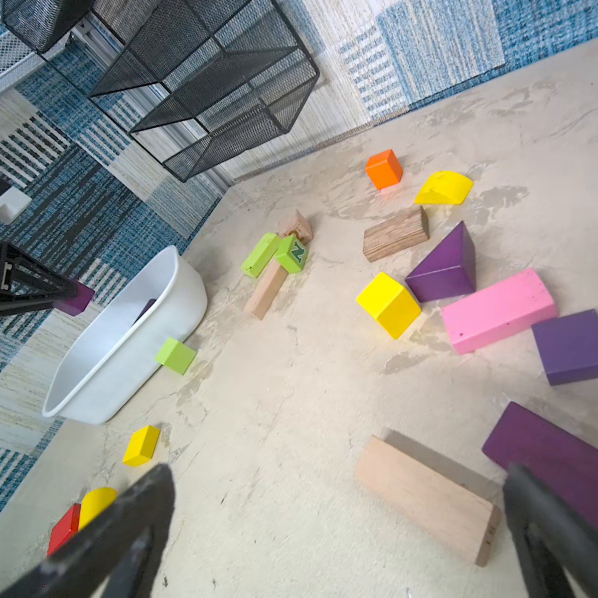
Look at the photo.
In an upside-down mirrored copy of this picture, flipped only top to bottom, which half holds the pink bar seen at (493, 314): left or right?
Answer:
right
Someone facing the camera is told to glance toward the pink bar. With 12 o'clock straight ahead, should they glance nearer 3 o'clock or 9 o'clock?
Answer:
9 o'clock
